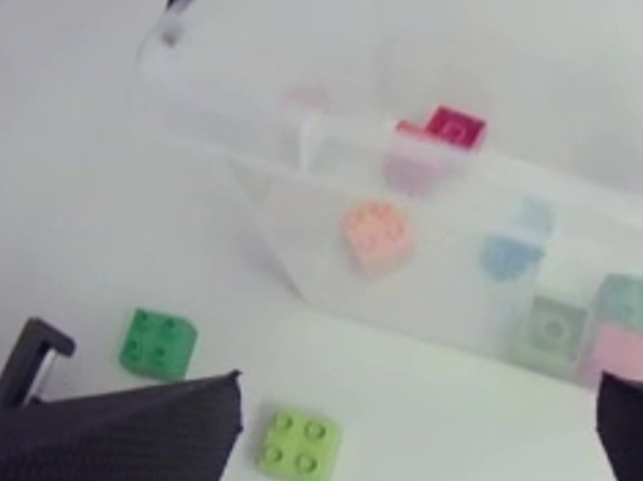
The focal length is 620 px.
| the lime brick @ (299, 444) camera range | 277 millimeters |
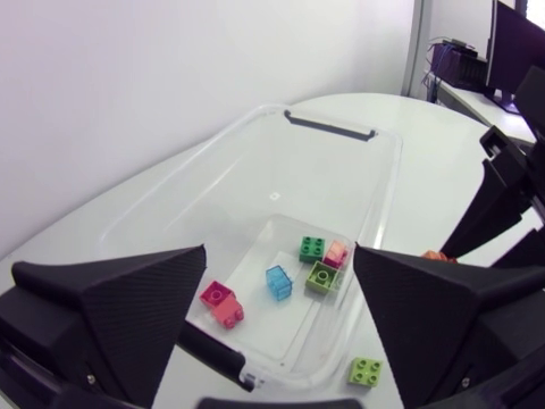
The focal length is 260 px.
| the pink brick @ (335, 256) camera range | 322 millimeters |
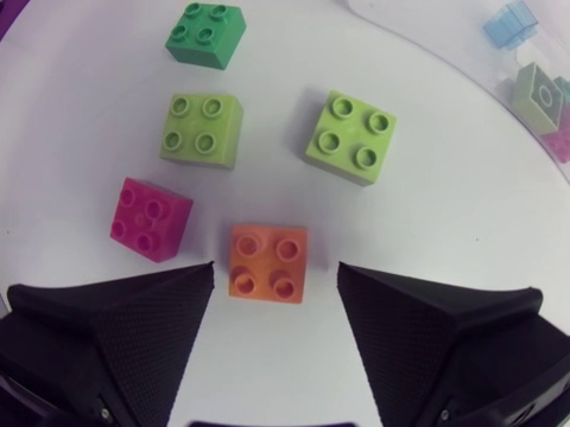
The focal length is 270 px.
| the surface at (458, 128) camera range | 120 millimeters |
